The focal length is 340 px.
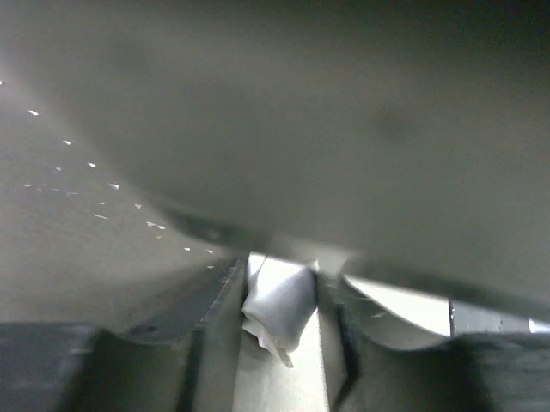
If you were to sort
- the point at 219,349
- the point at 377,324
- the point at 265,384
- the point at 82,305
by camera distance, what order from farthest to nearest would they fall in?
the point at 265,384 → the point at 82,305 → the point at 219,349 → the point at 377,324

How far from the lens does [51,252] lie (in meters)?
0.112

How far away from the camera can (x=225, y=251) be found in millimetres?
151

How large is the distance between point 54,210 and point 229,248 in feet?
0.225

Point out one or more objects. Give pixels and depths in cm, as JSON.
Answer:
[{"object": "underwear", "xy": [279, 300], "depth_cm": 12.6}]

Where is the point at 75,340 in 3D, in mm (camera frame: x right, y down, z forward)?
(-20, 13, 33)

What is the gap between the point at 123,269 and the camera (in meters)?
0.124

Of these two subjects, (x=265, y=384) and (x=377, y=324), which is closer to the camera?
(x=377, y=324)

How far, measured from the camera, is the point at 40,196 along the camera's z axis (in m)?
0.115

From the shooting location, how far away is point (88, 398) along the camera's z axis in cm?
3.1

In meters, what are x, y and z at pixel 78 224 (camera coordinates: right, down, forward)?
(-0.072, 0.006, 0.120)

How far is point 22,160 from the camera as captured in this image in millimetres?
115

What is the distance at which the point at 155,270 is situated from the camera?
0.131 meters

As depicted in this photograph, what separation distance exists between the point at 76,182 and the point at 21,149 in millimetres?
20

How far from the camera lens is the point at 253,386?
5.49 inches

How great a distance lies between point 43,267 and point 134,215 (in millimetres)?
35

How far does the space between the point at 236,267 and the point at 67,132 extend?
0.083m

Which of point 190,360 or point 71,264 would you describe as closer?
point 190,360
